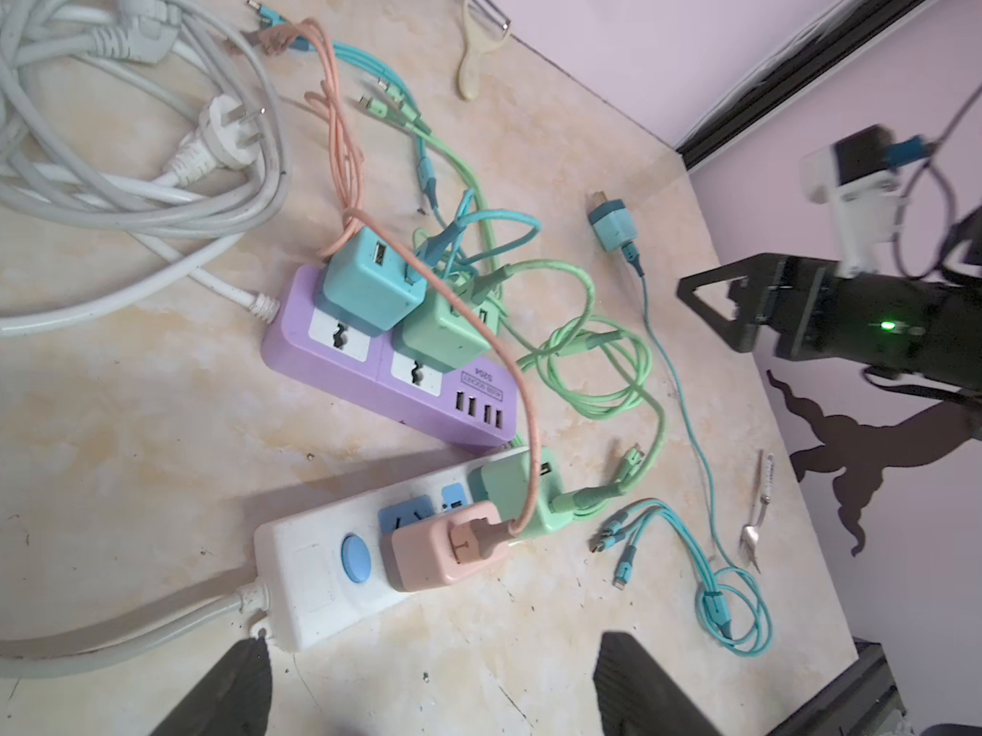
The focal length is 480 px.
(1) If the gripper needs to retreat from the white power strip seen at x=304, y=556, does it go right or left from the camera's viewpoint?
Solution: right
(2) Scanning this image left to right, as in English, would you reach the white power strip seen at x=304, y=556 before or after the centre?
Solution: before
